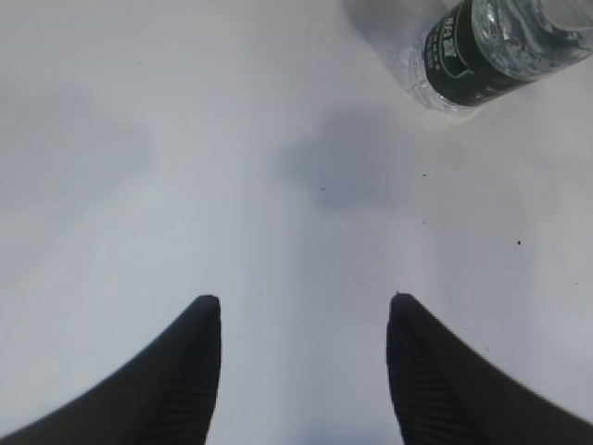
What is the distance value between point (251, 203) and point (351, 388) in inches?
5.44

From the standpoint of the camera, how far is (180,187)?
284 millimetres

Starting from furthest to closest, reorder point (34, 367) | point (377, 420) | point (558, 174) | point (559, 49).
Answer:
point (558, 174), point (377, 420), point (34, 367), point (559, 49)

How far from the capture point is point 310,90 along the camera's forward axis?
0.300m

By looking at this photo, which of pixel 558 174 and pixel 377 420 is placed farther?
pixel 558 174

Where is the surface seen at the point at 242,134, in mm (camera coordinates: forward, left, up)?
(292, 35, 46)

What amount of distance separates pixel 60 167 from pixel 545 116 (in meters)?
0.326

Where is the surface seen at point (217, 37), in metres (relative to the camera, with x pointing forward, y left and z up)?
(0.290, 0.050, 0.108)

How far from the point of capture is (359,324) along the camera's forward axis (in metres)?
0.303

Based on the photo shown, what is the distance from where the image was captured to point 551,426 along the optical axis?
0.212ft

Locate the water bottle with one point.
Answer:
[491, 47]

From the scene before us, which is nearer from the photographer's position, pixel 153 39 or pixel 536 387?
pixel 153 39

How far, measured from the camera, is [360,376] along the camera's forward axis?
11.89 inches

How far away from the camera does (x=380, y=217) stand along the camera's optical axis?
30.7 centimetres

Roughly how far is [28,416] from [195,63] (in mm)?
232

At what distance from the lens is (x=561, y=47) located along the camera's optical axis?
0.669 feet

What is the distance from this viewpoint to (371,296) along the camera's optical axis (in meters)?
0.305

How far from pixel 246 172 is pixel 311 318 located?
0.104 meters
